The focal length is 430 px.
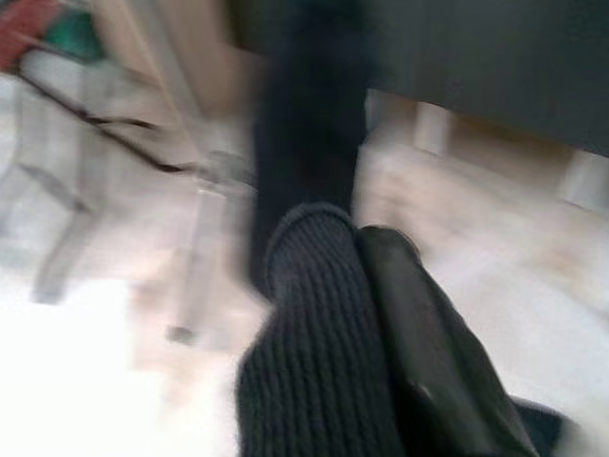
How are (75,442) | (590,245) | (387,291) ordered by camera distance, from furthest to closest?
1. (590,245)
2. (75,442)
3. (387,291)

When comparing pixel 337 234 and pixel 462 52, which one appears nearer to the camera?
pixel 337 234

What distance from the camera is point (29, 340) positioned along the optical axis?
0.931 meters

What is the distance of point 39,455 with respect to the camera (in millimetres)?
778

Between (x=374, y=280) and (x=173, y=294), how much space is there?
3.174 ft

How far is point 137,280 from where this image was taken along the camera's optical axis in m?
1.016

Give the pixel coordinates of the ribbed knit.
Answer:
(309, 355)

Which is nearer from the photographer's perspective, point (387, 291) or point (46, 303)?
point (387, 291)

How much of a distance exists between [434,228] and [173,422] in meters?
0.701

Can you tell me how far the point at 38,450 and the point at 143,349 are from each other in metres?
0.248

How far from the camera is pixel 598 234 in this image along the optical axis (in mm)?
952

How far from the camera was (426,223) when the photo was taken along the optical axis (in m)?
1.032

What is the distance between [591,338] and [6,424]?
113.9 centimetres

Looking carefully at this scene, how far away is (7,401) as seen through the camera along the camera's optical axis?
0.846 meters

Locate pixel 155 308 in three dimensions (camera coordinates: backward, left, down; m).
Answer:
(-0.953, 0.338, 0.179)

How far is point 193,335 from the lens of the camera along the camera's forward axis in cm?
89.3

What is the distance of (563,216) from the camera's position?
3.276ft

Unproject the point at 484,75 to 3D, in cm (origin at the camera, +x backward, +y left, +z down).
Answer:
(-90.4, -38.2, -32.5)
